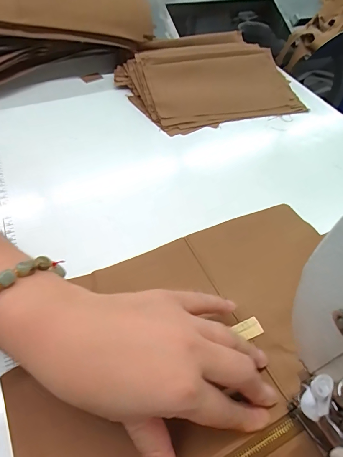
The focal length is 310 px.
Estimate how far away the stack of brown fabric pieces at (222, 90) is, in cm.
48.1
